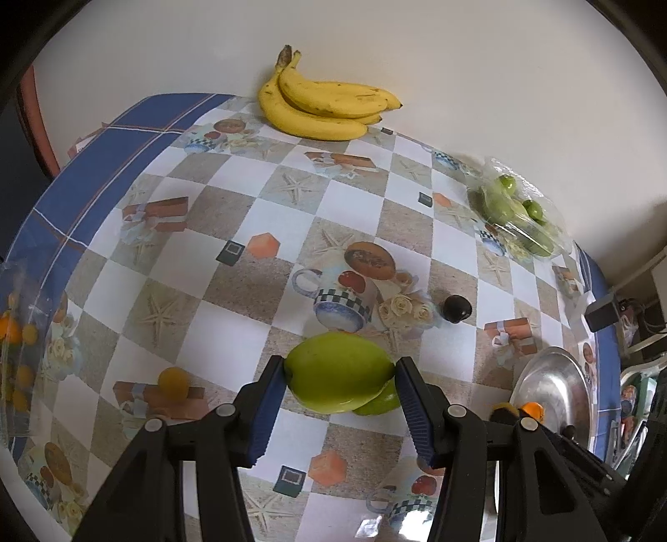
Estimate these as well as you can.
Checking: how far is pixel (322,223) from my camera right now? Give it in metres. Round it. 0.25
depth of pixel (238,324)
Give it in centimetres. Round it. 20
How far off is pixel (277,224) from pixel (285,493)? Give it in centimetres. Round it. 24
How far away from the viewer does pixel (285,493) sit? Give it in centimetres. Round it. 15
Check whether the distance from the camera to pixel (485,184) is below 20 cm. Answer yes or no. No
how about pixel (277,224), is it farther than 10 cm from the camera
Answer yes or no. Yes
